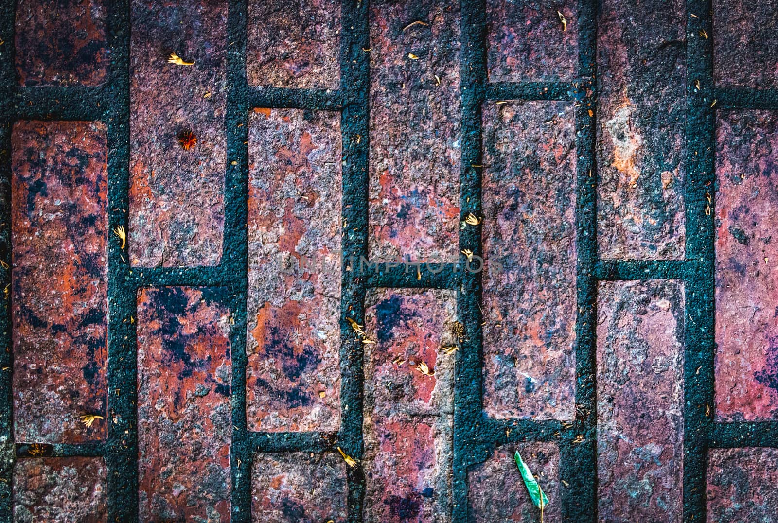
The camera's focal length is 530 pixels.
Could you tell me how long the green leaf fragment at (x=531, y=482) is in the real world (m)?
Approximately 0.041 m.
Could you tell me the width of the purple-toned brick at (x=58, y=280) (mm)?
Approximately 61 mm.
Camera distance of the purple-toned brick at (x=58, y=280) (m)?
Approximately 0.345 m.
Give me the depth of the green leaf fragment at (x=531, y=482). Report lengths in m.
Approximately 0.347 m.
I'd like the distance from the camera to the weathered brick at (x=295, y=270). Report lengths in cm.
Approximately 34.4 cm.
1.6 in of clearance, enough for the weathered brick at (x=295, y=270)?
No.
